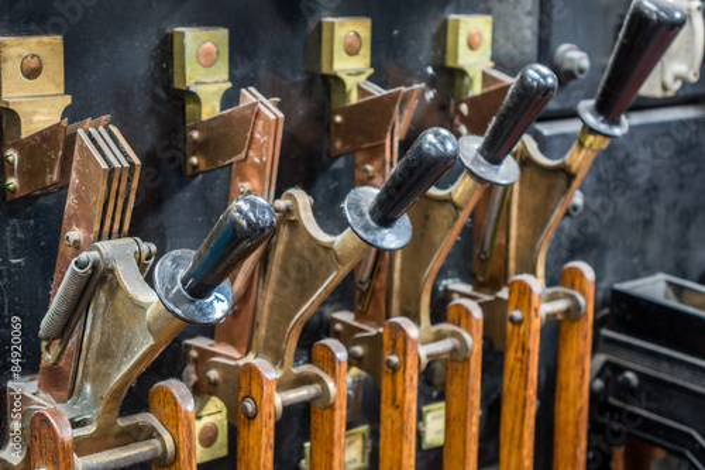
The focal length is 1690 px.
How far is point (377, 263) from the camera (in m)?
2.044
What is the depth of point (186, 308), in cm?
160.7
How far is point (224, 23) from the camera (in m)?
1.896
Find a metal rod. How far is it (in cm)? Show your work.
Position in the image: (301, 394)
Edge pixels: (279, 398), (322, 388)
Span in the image = sqrt((322 - 279)^2 + (398 - 388)^2) = 44 px
Physical span: about 4.8 cm
Distance = focal length * physical span / span in the image = 1690 * 4.8 / 44 = 184.4 cm
